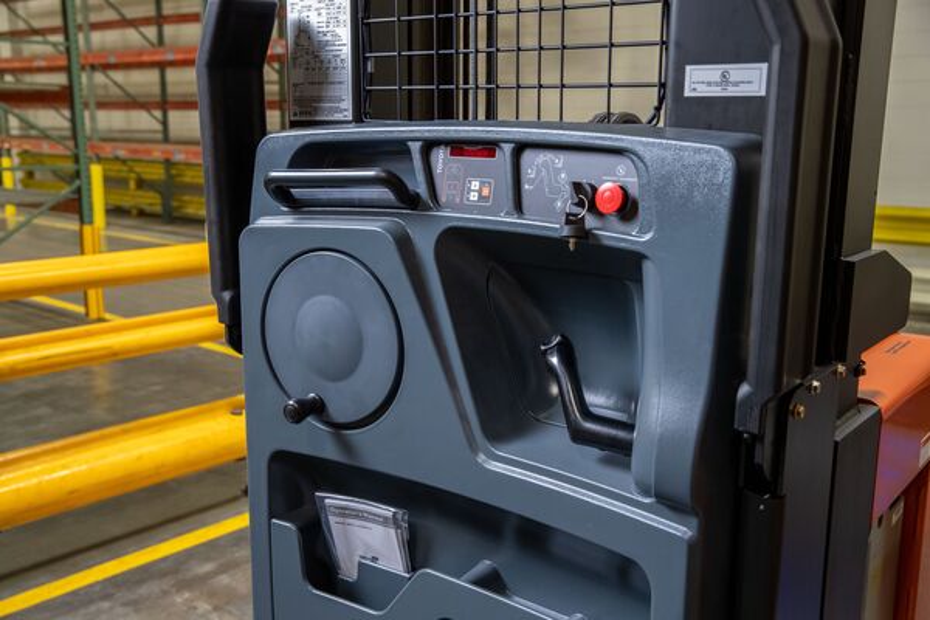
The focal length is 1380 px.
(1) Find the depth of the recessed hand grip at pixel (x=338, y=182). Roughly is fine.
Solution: Roughly 209 centimetres.
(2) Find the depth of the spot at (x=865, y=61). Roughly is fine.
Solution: Roughly 190 centimetres.
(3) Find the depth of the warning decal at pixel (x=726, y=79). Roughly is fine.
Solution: Roughly 184 centimetres.
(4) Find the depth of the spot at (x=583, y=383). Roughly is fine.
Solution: Roughly 202 centimetres.
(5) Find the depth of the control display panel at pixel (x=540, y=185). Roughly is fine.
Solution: Roughly 190 centimetres.
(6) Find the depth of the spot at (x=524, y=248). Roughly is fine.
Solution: Roughly 199 centimetres.
